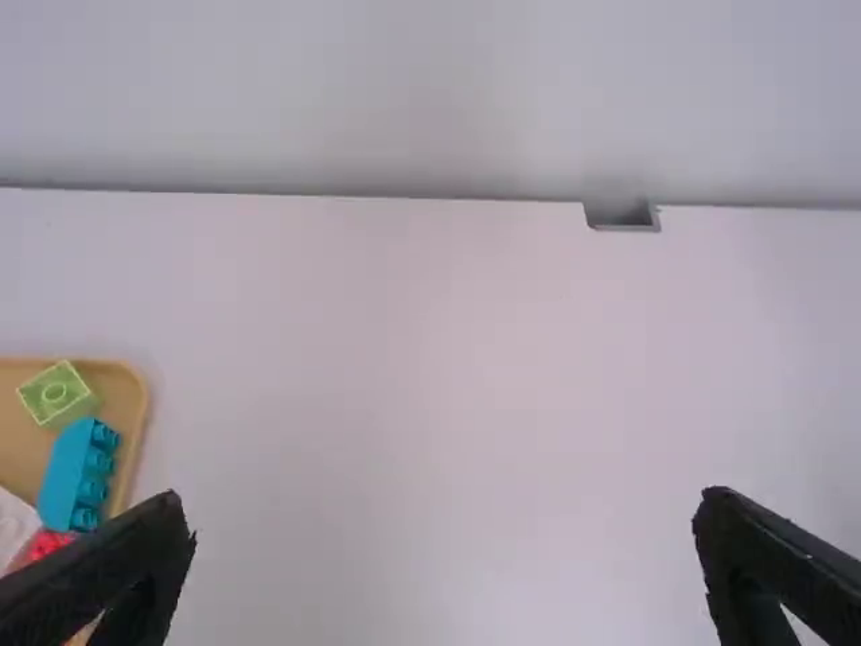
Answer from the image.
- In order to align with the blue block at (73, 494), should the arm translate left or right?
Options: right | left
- left
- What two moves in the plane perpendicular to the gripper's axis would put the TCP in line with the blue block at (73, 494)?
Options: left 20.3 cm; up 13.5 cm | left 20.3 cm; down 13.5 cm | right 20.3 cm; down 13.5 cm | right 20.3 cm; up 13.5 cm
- left 20.3 cm; down 13.5 cm
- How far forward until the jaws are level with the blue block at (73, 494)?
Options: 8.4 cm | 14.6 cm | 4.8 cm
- 14.6 cm
